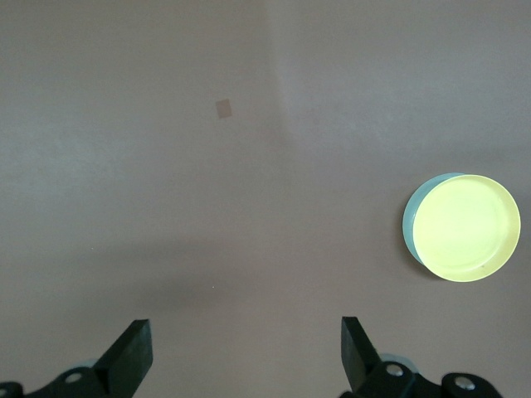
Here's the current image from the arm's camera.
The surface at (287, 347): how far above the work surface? ~0.0in.
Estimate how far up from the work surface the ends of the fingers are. ~16.1in.
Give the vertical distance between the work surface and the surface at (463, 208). ~0.9in.
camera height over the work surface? ~22.4in.
